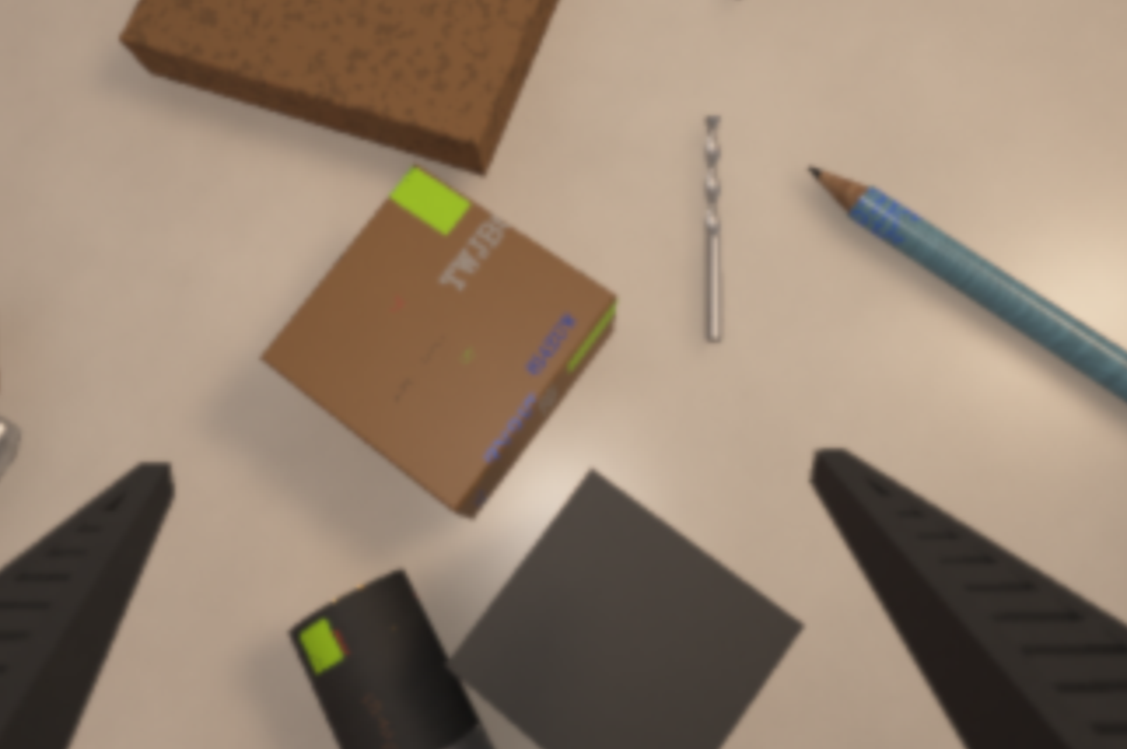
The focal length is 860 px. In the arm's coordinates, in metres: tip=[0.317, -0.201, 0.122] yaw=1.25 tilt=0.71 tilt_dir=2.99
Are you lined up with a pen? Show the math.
Pen: pixel (1072, 341)
Going straight down, the gripper lands at: (535, 513)
Error right in the image ≈ 0.136 m
Error up in the image ≈ 0.038 m
Image right, in the arm's axes = (cos(yaw), sin(yaw)) = (cos(1.25), sin(1.25)) = (0.315, 0.949)
Image up, in the arm's axes = (-sin(yaw), cos(yaw)) = (-0.949, 0.315)
Move = error right × image right + error up × image up = 0.136 × (0.315, 0.949) + 0.038 × (-0.949, 0.315) = (0.007, 0.141) m
Goal = tip + move = (0.317, -0.201) + (0.007, 0.141) = (0.324, -0.060) m
Length of the move = √(0.007² + 0.141²) = 0.141 m
Lined up (within 0.02 m)? 0.141 ≥ 0.02, so no
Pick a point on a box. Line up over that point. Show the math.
Box: pixel (446, 341)
Going straight down, the gripper lands at: (535, 513)
Error right in the image ≈ -0.019 m
Error up in the image ≈ 0.040 m
Image right, in the arm's axes = (cos(yaw), sin(yaw)) = (cos(1.25), sin(1.25)) = (0.315, 0.949)
Image up, in the arm's axes = (-sin(yaw), cos(yaw)) = (-0.949, 0.315)
Move = error right × image right + error up × image up = -0.019 × (0.315, 0.949) + 0.040 × (-0.949, 0.315) = (-0.044, -0.005) m
Goal = tip + move = (0.317, -0.201) + (-0.044, -0.005) = (0.273, -0.206) m
Length of the move = √((-0.044)² + (-0.005)²) = 0.044 m
Lined up before the move (within 0.02 m)? 0.044 ≥ 0.02, so no
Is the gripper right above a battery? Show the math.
Battery: pixel (404, 722)
Going straight down, the gripper lands at: (535, 513)
Error right in the image ≈ -0.031 m
Error up in the image ≈ -0.047 m
Image right, in the arm's axes = (cos(yaw), sin(yaw)) = (cos(1.25), sin(1.25)) = (0.315, 0.949)
Image up, in the arm's axes = (-sin(yaw), cos(yaw)) = (-0.949, 0.315)
Move = error right × image right + error up × image up = -0.031 × (0.315, 0.949) + (-0.047) × (-0.949, 0.315) = (0.035, -0.044) m
Goal = tip + move = (0.317, -0.201) + (0.035, -0.044) = (0.352, -0.245) m
Length of the move = √(0.035² + (-0.044)²) = 0.056 m
Lined up (within 0.02 m)? 0.056 ≥ 0.02, so no
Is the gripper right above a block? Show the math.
Block: pixel (624, 652)
Going straight down, the gripper lands at: (535, 513)
Error right in the image ≈ 0.020 m
Error up in the image ≈ -0.030 m
Image right, in the arm's axes = (cos(yaw), sin(yaw)) = (cos(1.25), sin(1.25)) = (0.315, 0.949)
Image up, in the arm's axes = (-sin(yaw), cos(yaw)) = (-0.949, 0.315)
Move = error right × image right + error up × image up = 0.020 × (0.315, 0.949) + (-0.030) × (-0.949, 0.315) = (0.035, 0.010) m
Goal = tip + move = (0.317, -0.201) + (0.035, 0.010) = (0.352, -0.191) m
Length of the move = √(0.035² + 0.010²) = 0.036 m
Lined up (within 0.02 m)? 0.036 ≥ 0.02, so no
